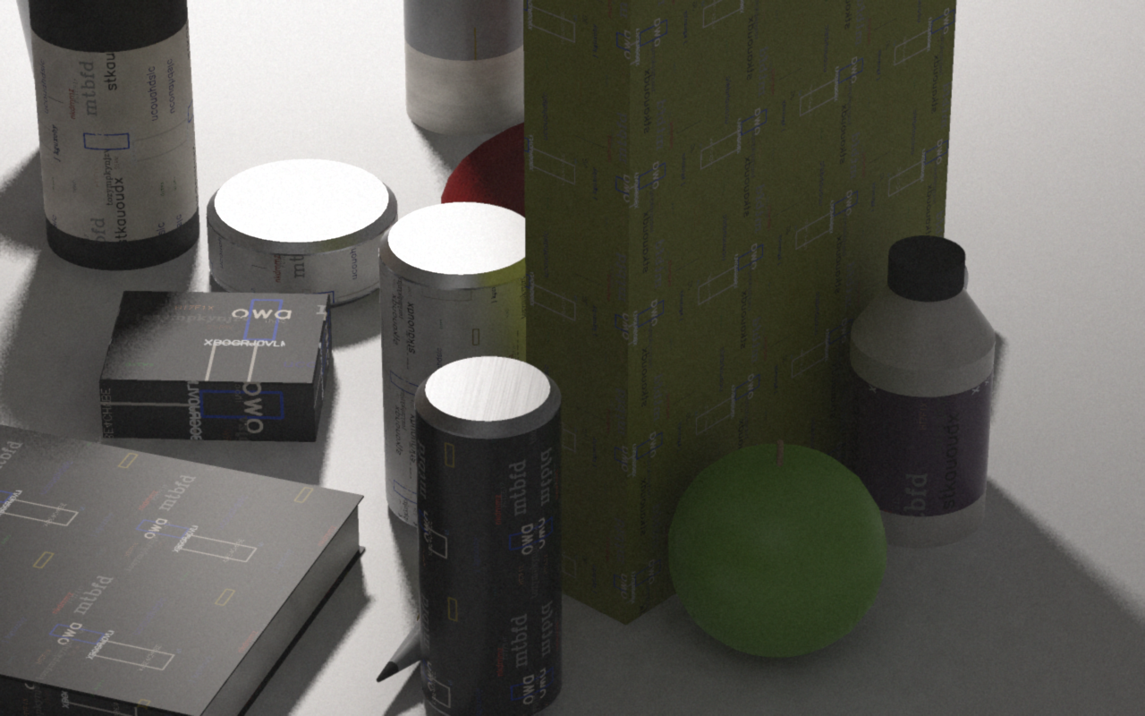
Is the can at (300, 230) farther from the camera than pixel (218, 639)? yes
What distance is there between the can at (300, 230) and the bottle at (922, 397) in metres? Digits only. 0.33
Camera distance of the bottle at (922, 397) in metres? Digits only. 1.54
